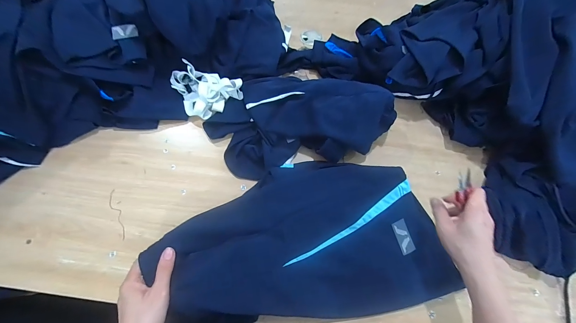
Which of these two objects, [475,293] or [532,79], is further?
[532,79]

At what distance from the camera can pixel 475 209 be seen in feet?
1.112

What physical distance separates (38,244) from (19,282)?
0.061 metres

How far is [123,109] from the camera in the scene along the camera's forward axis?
52.4cm

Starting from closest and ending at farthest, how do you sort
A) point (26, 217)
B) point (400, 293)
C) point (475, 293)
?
point (475, 293)
point (400, 293)
point (26, 217)

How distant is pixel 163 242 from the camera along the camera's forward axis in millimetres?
372

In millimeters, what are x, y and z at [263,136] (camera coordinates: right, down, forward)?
(-52, -53, 517)

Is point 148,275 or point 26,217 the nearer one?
point 148,275

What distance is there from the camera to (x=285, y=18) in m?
0.734

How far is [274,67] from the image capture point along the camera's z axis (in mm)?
591

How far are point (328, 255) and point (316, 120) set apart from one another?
0.848 feet

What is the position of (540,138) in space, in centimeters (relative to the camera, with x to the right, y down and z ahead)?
(43.4, -3.9, 42.6)

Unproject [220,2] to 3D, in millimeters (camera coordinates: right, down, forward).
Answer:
(-136, -320, 498)

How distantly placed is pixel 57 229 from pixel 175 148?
0.244 m

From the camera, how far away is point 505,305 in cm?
29.7

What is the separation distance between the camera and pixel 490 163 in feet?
1.674

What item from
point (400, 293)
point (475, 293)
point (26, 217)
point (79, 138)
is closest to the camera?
point (475, 293)

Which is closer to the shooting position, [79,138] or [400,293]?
[400,293]

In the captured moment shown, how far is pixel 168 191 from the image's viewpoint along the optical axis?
487 mm

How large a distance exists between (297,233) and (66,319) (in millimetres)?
654

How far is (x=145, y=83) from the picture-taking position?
54.2cm

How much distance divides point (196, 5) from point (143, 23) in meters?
0.129

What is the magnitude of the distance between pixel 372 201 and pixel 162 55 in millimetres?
537
